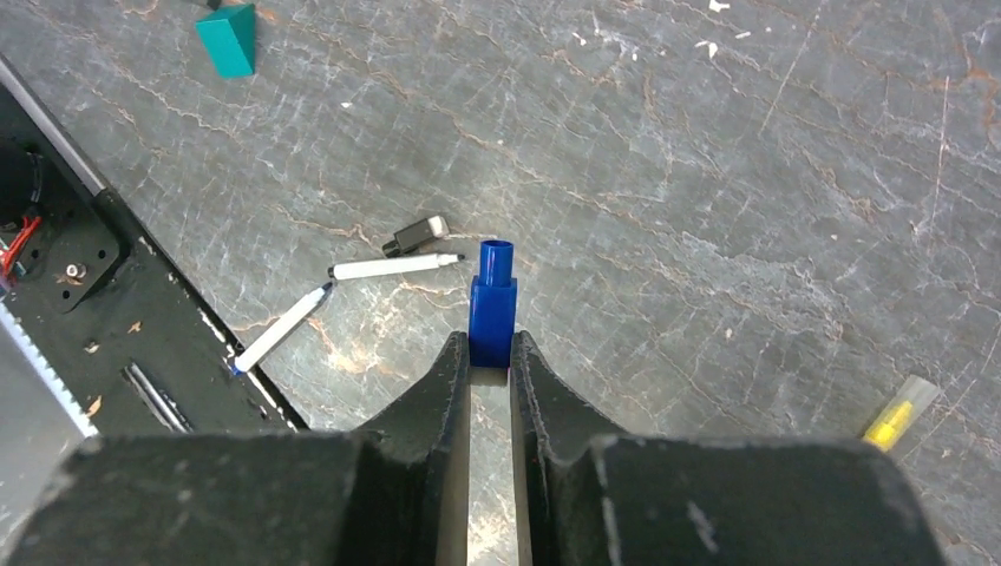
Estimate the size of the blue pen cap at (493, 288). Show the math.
Real size ≈ 3.4 cm
Opposite edges: (490, 367), (496, 241)
Size in pixels = √((496 − 490)² + (367 − 241)²) = 126 px
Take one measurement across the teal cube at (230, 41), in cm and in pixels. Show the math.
Real size ≈ 3.2 cm
Opposite edges: (203, 44), (254, 39)
Size in pixels = √((254 − 203)² + (44 − 39)²) = 51 px
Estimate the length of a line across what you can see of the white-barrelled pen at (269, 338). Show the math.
Real size ≈ 8.7 cm
Opposite edges: (234, 372), (331, 282)
Size in pixels = √((331 − 234)² + (372 − 282)²) = 132 px
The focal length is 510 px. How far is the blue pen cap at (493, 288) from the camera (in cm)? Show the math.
Distance = focal length × real size / size in pixels = 510 × 3.4 / 126 = 13.8 cm
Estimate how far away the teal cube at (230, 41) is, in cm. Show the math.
Distance = focal length × real size / size in pixels = 510 × 3.2 / 51 = 32.0 cm
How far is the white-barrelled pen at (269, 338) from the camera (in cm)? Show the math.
Distance = focal length × real size / size in pixels = 510 × 8.7 / 132 = 33.6 cm
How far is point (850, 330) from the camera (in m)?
0.265
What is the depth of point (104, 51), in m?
0.362
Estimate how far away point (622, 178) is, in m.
0.290
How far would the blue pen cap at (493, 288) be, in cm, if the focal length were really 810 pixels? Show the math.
Distance = focal length × real size / size in pixels = 810 × 3.4 / 126 = 21.9 cm
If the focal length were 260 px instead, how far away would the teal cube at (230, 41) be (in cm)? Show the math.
Distance = focal length × real size / size in pixels = 260 × 3.2 / 51 = 16.3 cm
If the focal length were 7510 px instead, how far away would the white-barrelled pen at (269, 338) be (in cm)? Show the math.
Distance = focal length × real size / size in pixels = 7510 × 8.7 / 132 = 495.0 cm
